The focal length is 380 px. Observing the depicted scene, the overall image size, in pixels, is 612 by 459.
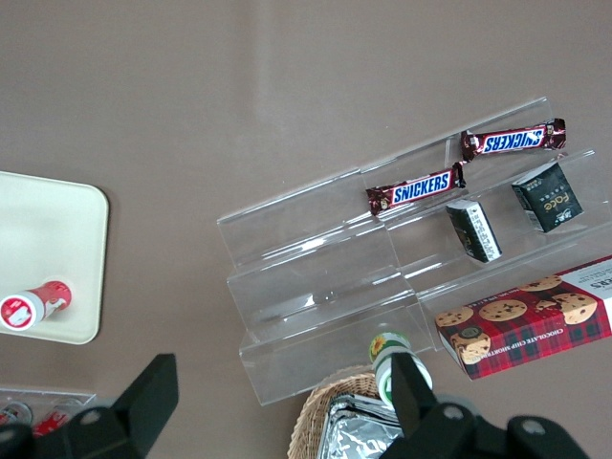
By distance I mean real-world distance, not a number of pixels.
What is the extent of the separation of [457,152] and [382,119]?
120mm

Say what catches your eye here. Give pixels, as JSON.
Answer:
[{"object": "red-capped bottle", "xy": [33, 306]}, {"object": "tray", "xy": [48, 229]}]

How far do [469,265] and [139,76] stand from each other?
556 mm

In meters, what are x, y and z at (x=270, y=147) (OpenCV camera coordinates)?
(-0.062, -0.117, 0.561)

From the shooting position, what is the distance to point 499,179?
541mm

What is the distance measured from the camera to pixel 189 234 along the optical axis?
0.579m

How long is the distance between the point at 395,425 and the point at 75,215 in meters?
0.558

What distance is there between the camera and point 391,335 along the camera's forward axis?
16.27 inches

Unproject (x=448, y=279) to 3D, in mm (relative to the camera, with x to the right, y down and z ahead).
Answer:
(205, 79, 567)

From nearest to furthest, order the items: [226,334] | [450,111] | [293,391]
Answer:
[293,391] → [450,111] → [226,334]

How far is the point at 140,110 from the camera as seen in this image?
55.6 centimetres

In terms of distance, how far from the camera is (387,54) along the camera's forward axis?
0.542 metres

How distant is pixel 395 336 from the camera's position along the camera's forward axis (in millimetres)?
410

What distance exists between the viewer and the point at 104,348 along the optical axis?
0.604 metres

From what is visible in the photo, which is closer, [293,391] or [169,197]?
[293,391]

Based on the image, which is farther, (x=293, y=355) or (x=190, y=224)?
(x=190, y=224)

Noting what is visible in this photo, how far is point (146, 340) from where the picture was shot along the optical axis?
23.67 inches

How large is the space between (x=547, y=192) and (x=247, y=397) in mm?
523
